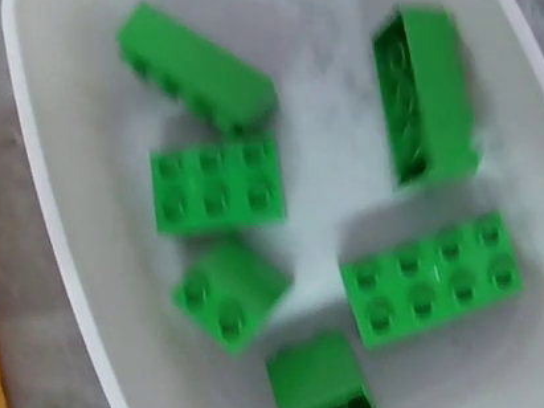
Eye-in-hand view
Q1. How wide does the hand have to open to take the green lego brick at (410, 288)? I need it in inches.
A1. Around 1.2 inches across.

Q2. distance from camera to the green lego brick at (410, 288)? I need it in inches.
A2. Maybe 7.8 inches.

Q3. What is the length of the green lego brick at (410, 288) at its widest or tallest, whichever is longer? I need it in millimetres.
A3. About 63 millimetres.

